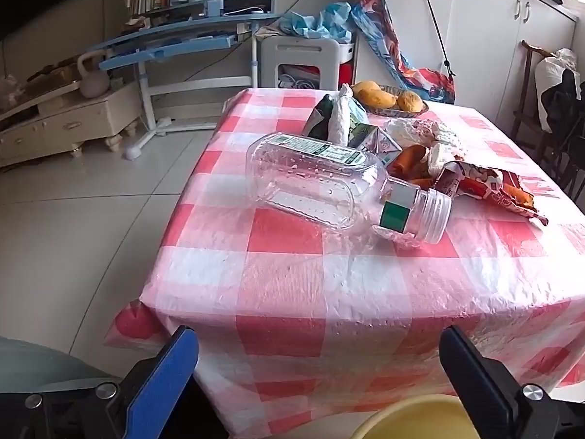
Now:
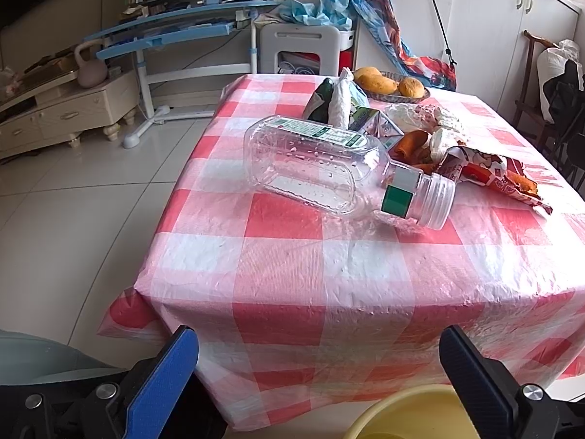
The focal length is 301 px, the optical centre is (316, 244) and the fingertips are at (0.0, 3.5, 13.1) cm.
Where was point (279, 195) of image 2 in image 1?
[281, 210]
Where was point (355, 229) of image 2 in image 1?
[355, 243]
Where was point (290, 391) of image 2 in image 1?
[291, 401]
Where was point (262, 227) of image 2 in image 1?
[264, 242]
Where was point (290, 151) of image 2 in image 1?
[291, 168]
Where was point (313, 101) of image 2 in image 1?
[313, 118]
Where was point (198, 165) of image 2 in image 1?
[202, 179]
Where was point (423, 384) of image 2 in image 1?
[423, 393]
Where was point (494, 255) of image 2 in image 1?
[490, 267]
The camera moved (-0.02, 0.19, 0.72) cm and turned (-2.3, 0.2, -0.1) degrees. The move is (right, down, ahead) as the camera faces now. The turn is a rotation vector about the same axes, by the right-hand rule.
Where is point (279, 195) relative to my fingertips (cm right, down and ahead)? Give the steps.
In image 1: (281, 210)
Lens distortion: small
Corrected for the turn = (281, 210) rotated by (2.3, -0.2, 0.1) degrees = (280, 198)
Shift in y = 198 - 195 = 3 px, too small to triangulate
Depth: about 24.4 cm
Right of the camera = (x - centre x) * depth / focal length = (279 - 316) * 24.4 / 301 = -3.0 cm
Down from the camera = (y - centre y) * depth / focal length = (195 - 244) * 24.4 / 301 = -4.0 cm
From the fingertips = (right, down, depth) - fingertips = (-3.0, -4.0, 24.4) - (0.0, 3.5, 13.1) = (-3.0, -7.5, 11.3) cm
Is that point where the fingertips would close? no
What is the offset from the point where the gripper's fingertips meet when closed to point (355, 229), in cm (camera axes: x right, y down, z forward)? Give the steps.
In image 1: (355, 243)
Lens distortion: small
Corrected for the turn = (355, 243) rotated by (2.3, -0.2, 0.1) degrees = (354, 231)
Shift in y = 231 - 229 = 2 px, too small to triangulate
Depth: about 22.1 cm
Right of the camera = (x - centre x) * depth / focal length = (355 - 316) * 22.1 / 301 = 2.9 cm
Down from the camera = (y - centre y) * depth / focal length = (229 - 244) * 22.1 / 301 = -1.1 cm
From the fingertips = (right, down, depth) - fingertips = (2.9, -1.1, 22.1) - (0.0, 3.5, 13.1) = (2.9, -4.6, 9.0) cm
Is that point where the fingertips would close? no
